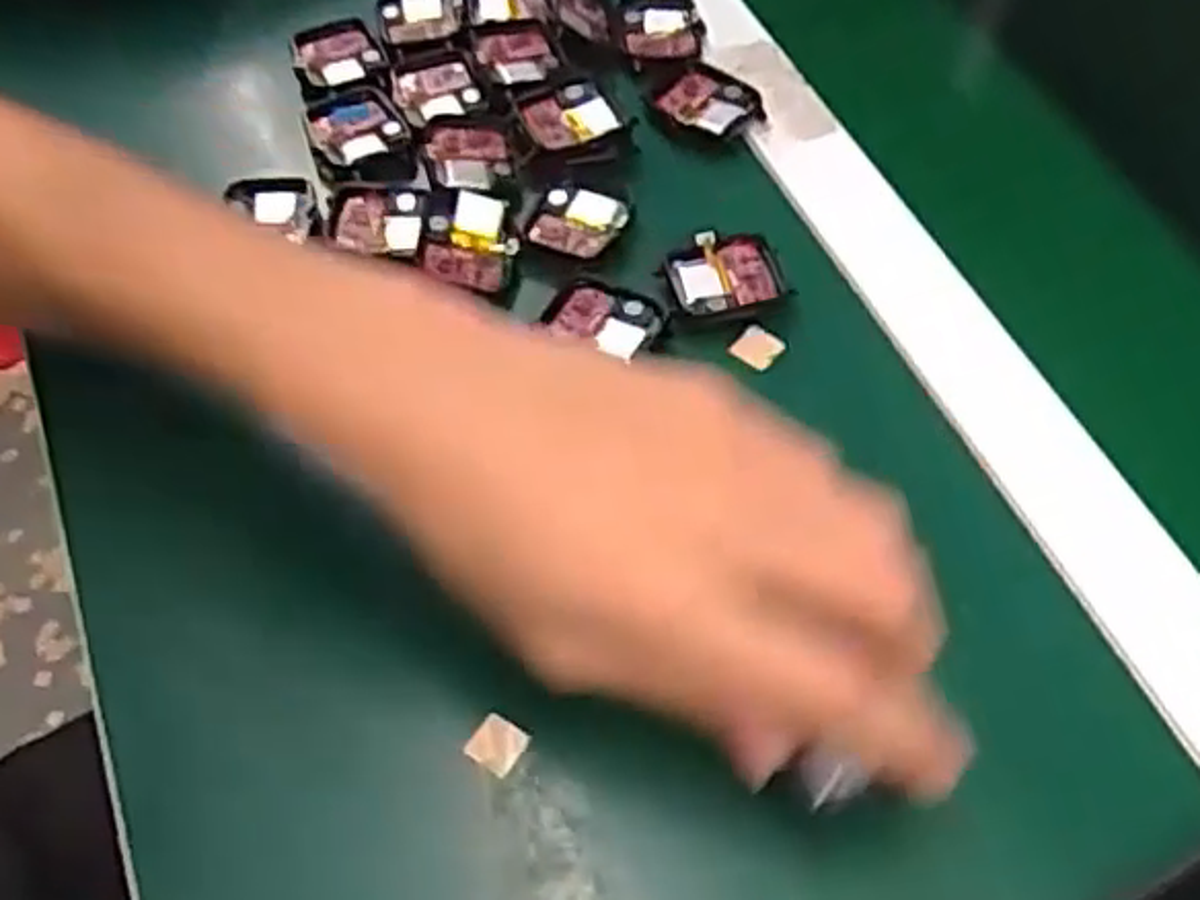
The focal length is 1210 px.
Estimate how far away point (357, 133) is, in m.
0.514
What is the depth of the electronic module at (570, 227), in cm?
47.6
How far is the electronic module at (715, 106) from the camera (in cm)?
51.7
